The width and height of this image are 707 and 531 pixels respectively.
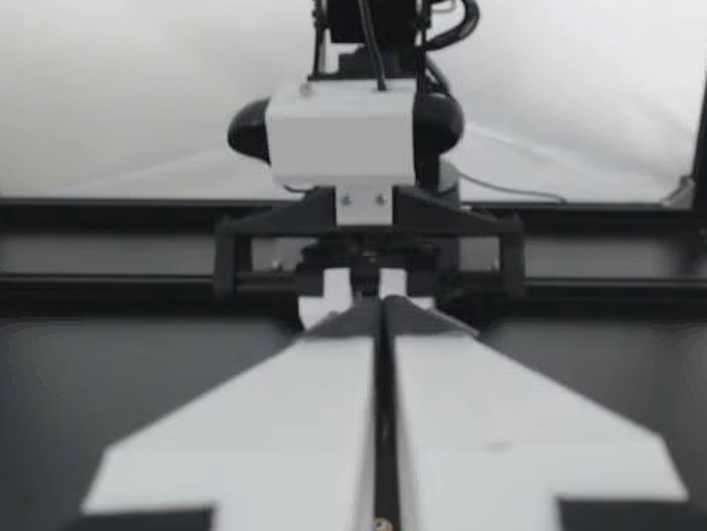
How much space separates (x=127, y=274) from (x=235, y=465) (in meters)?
0.741

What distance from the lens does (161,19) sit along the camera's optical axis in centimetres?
89.2

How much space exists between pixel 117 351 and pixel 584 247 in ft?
1.359

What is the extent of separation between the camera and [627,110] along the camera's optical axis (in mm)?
911

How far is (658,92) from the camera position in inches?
35.41

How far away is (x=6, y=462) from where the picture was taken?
0.607 m

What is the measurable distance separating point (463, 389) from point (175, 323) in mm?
681

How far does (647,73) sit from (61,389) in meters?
0.599

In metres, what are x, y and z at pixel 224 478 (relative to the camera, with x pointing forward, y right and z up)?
(0.065, -0.009, -0.015)

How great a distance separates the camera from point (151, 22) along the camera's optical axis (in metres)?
0.893

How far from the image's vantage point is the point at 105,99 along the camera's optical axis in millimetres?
927

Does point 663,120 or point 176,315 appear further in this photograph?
point 663,120

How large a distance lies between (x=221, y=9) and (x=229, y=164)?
0.154 meters

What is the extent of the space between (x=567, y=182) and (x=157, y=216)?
0.405 m

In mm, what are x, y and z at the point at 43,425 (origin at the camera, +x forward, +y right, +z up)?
(638, -206, -107)

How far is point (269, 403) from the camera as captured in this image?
0.264ft

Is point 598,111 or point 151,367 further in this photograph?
point 598,111

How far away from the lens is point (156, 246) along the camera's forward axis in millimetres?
869

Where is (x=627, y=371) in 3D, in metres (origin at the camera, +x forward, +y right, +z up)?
(0.671, 0.197, -0.077)

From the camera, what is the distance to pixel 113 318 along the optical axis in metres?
0.757

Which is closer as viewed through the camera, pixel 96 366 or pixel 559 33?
pixel 96 366
